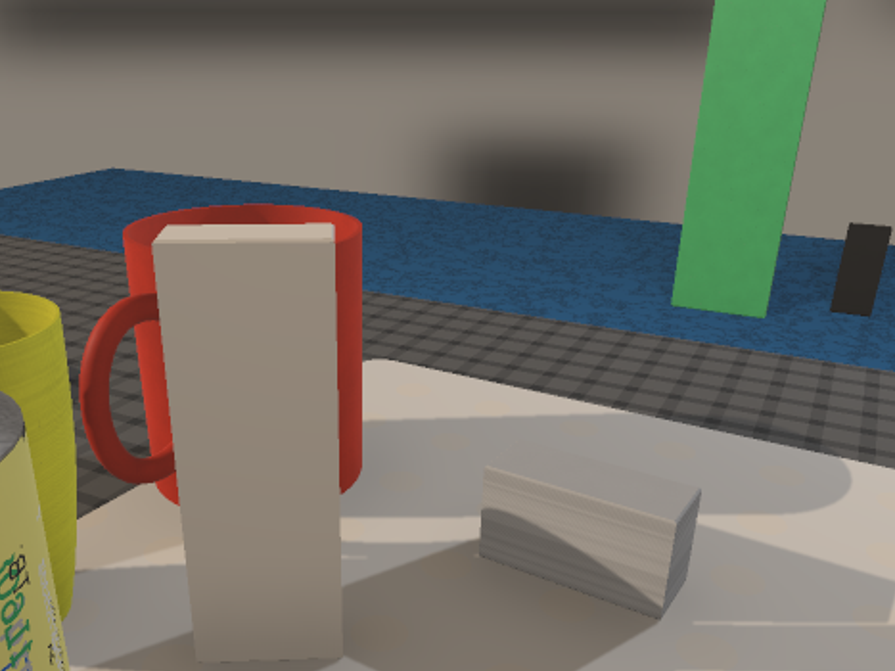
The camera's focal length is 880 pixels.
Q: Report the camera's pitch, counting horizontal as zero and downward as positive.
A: Roughly 19 deg
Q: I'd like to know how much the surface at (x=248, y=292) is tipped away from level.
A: Roughly 90 deg
